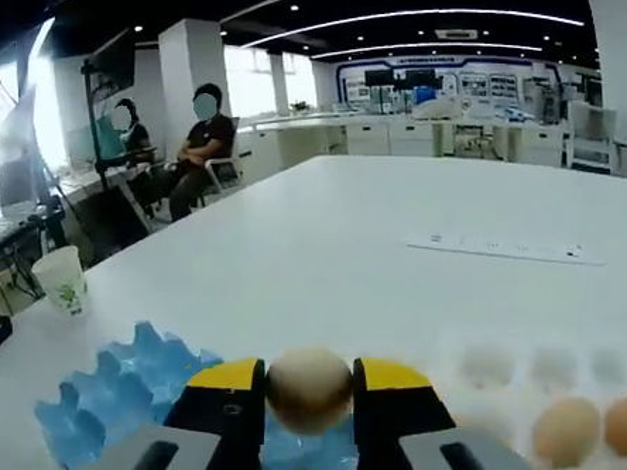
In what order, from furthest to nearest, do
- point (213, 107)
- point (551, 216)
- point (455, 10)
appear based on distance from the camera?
1. point (455, 10)
2. point (213, 107)
3. point (551, 216)

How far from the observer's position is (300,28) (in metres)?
5.12

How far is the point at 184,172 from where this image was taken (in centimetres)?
205.9

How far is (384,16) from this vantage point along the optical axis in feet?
14.46

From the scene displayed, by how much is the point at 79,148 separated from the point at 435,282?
472.4cm

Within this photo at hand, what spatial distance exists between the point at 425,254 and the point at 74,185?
2329mm

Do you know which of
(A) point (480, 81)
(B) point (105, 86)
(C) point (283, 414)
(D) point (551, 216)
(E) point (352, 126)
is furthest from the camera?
(A) point (480, 81)

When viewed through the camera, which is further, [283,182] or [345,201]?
[283,182]

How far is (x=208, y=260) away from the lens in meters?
0.42

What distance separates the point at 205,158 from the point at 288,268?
1.90m

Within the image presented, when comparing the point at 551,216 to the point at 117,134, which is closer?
the point at 551,216

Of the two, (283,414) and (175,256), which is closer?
(283,414)

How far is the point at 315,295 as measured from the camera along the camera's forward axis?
12.62 inches

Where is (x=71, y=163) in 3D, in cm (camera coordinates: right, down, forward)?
(-346.3, -98.8, 314.1)

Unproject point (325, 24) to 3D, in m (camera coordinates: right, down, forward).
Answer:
(0.256, -4.169, 4.867)

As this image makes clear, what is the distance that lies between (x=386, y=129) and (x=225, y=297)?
99.75 inches

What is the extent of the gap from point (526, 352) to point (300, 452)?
6.32 inches

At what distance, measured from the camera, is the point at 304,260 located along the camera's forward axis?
0.40m

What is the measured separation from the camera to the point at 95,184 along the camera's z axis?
5.004ft

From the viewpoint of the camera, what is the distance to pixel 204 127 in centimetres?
213.0

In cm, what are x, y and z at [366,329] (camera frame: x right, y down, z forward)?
(4.9, 8.7, 26.3)

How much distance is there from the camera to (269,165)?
332.5 centimetres

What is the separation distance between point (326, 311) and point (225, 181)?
78.71 inches
